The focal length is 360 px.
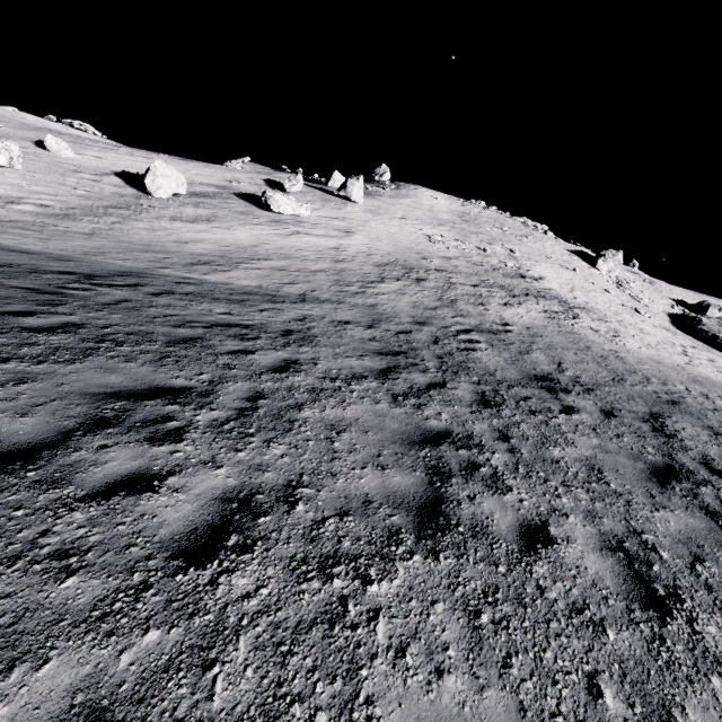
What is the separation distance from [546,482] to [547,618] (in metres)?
2.34

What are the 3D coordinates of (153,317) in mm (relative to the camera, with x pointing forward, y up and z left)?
(8250, 993, 4731)

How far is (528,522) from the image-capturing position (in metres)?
4.10

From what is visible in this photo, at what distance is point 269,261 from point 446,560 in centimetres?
1635

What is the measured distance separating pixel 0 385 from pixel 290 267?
1338 centimetres

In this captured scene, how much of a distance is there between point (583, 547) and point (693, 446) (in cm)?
576

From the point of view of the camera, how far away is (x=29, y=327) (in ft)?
20.6

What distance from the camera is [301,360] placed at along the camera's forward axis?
7520 millimetres

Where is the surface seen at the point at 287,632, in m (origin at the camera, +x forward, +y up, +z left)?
(2.44, -1.83, 0.50)

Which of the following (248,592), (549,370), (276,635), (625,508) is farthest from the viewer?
(549,370)

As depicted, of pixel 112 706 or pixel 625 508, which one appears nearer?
pixel 112 706

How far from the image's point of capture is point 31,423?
12.8ft

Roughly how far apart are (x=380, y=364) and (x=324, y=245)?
16158 millimetres

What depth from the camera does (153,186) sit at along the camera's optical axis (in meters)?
22.9

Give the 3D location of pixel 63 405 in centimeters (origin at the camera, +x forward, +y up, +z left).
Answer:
(435, -54, 358)

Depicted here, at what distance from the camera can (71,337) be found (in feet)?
20.5

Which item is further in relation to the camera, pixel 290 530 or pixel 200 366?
pixel 200 366

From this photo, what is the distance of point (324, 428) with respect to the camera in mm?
5137

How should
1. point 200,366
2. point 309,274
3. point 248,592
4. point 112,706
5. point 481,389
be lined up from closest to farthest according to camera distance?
1. point 112,706
2. point 248,592
3. point 200,366
4. point 481,389
5. point 309,274

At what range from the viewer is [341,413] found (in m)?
5.66

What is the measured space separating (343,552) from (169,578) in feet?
4.44

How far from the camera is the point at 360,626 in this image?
2584mm

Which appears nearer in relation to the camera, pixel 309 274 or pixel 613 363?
pixel 613 363
